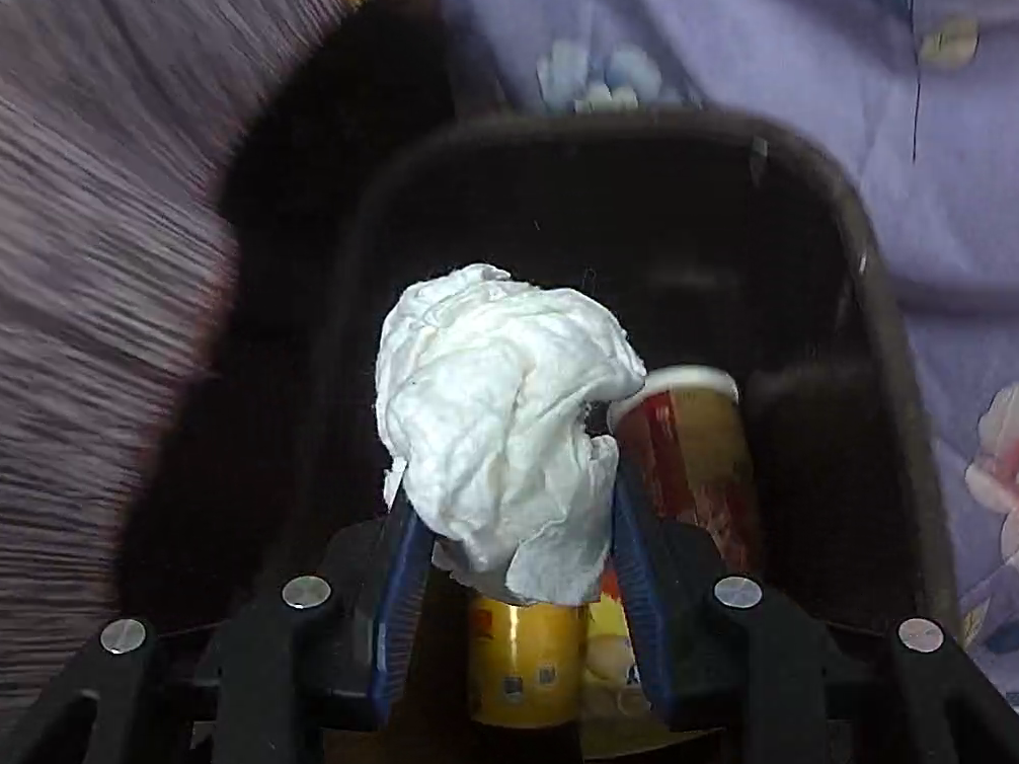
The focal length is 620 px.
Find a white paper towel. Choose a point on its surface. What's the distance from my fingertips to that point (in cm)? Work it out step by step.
Where the fingertips would meet: at (526, 488), depth ≈ 12.9 cm
White paper towel: at (488, 373), depth ≈ 11.3 cm
Forward = object depth - fingertip depth = 11.3 - 12.9 = -1.6 cm
Right of the fingertips ≈ -0.7 cm
Down from the fingertips ≈ -2.6 cm
Distance = sqrt(forward^2 + right^2 + down^2) = sqrt((-1.6)^2 + (-0.7)^2 + (-2.6)^2) = 3.1 cm
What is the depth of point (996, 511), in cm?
33.5
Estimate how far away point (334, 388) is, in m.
0.216
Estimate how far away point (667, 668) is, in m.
0.069
